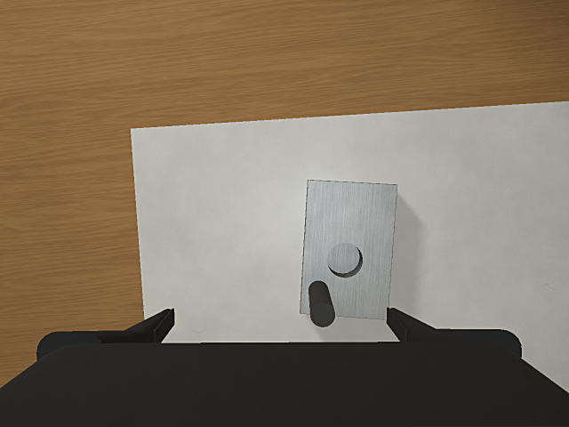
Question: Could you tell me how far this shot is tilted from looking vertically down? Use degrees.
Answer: 4 deg

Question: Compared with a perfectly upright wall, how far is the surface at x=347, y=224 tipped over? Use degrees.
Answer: 90 deg

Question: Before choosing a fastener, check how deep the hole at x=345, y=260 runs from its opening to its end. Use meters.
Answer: 0.015 meters

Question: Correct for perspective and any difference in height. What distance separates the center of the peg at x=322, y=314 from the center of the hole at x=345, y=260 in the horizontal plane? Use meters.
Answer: 0.030 meters

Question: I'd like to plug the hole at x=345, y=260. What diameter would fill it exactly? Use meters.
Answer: 0.027 meters

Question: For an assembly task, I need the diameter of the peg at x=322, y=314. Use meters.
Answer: 0.015 meters

